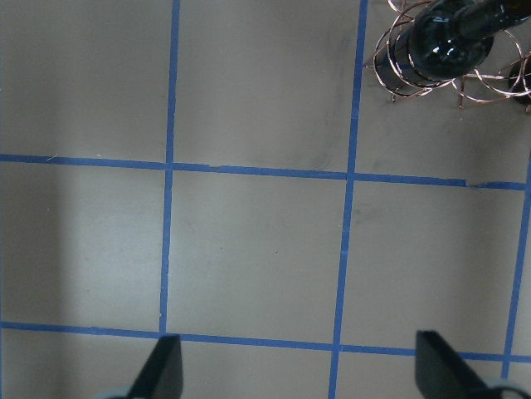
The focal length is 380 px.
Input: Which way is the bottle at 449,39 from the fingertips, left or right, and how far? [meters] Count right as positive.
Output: 0.141
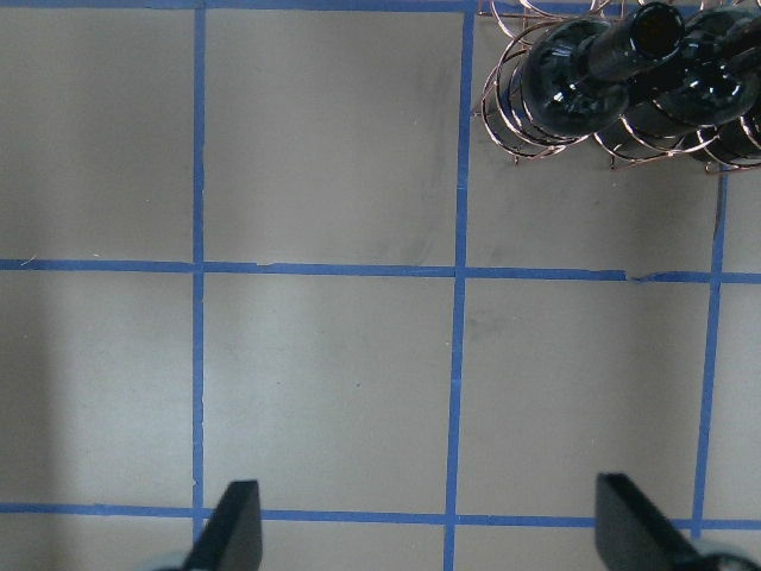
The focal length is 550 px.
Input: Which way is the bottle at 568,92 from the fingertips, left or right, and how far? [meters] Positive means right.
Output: 0.098
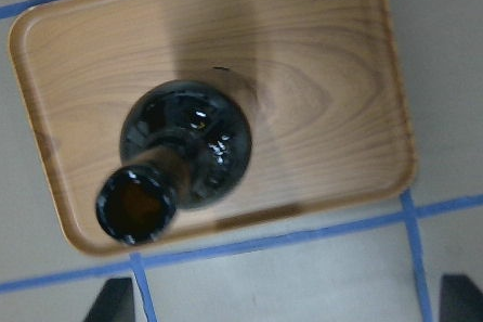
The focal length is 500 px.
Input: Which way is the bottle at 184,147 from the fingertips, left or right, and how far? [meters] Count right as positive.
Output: -0.040
